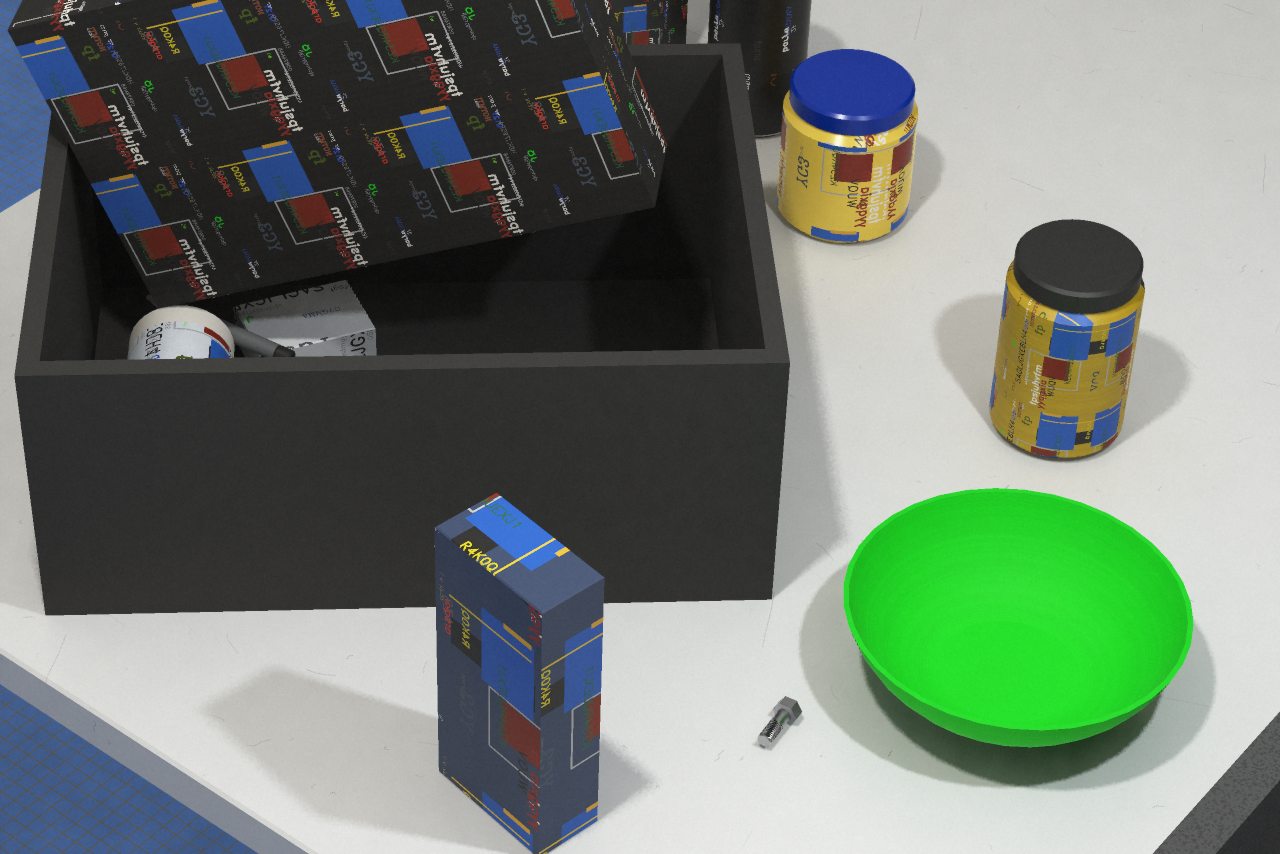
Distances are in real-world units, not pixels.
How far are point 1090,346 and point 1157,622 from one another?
0.581 ft

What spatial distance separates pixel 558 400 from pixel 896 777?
0.27 meters

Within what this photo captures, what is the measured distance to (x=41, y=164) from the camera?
3.11 metres

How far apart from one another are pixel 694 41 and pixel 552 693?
0.76m

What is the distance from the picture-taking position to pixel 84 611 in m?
1.72

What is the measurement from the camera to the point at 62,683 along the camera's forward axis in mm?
1682

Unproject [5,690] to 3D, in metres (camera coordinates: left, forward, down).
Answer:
(0.515, 2.552, 0.214)

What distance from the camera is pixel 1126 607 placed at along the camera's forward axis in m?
1.72

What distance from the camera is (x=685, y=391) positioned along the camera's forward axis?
164.6cm

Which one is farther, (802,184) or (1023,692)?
(802,184)

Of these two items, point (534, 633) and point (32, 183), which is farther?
point (32, 183)

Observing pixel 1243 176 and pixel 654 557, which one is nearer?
pixel 654 557

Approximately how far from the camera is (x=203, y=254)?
179.8cm

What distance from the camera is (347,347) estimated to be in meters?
1.87

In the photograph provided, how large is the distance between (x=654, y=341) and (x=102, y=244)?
342mm

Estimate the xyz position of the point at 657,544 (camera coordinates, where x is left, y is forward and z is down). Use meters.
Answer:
(-0.010, 1.715, 0.064)

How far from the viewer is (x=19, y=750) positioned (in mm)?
2502
